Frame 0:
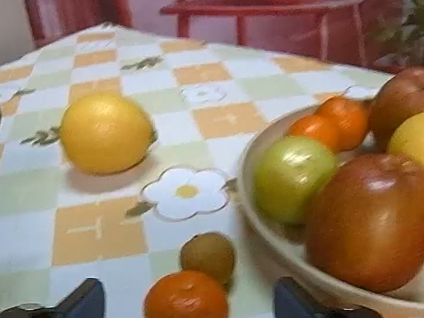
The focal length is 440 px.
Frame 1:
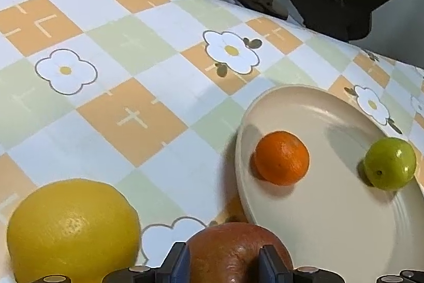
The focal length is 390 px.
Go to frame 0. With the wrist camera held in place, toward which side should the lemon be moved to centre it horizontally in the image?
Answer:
right
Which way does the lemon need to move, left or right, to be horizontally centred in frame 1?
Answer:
right
